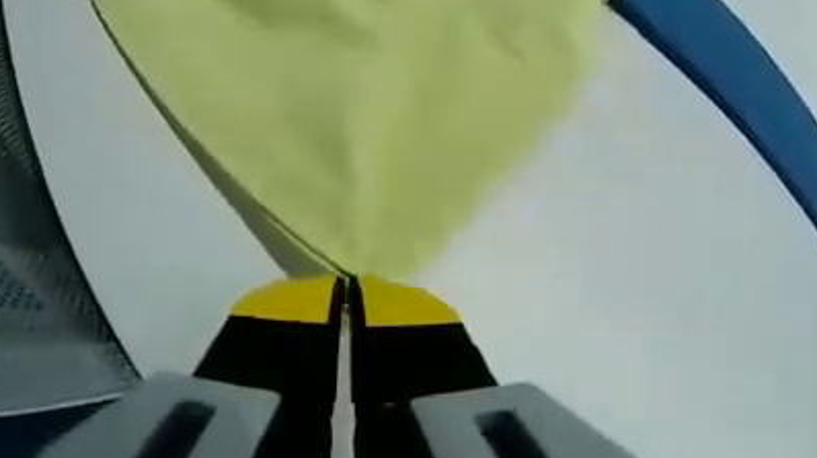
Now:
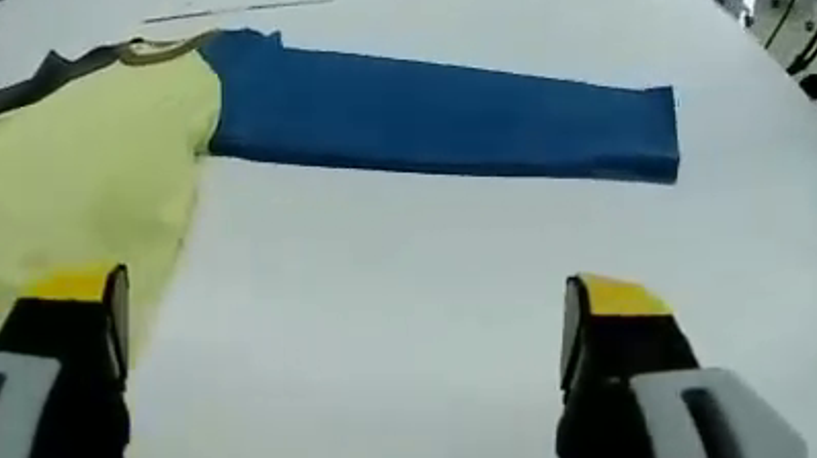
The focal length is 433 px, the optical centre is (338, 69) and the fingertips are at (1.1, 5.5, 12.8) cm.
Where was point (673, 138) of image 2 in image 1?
out of view
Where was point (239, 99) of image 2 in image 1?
out of view
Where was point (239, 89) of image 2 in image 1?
out of view
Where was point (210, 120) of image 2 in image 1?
out of view
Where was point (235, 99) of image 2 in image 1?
out of view
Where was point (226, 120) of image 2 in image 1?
out of view
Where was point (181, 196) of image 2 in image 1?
[586, 28]
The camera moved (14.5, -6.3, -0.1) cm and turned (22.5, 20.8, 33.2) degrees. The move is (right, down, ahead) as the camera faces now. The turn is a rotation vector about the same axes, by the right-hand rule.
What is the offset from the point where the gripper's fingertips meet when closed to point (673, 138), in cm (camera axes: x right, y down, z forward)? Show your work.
In image 1: out of view, so can't triangulate
Estimated depth ≈ 19.4 cm
Right of the camera ≈ 19.5 cm
Down from the camera ≈ 4.0 cm
From the fingertips = (right, down, depth) − fingertips = (19.5, 4.0, 19.4) − (1.1, 5.5, 12.8) = (18.4, -1.5, 6.6) cm
If I closed now, would that point be between the fingertips? no
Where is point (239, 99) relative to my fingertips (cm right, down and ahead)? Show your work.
In image 1: out of view, so can't triangulate
Estimated depth ≈ 32.6 cm
Right of the camera ≈ -7.6 cm
Down from the camera ≈ 2.3 cm
From the fingertips = (right, down, depth) − fingertips = (-7.6, 2.3, 32.6) − (1.1, 5.5, 12.8) = (-8.7, -3.2, 19.8) cm
If I closed now, would that point be between the fingertips? no
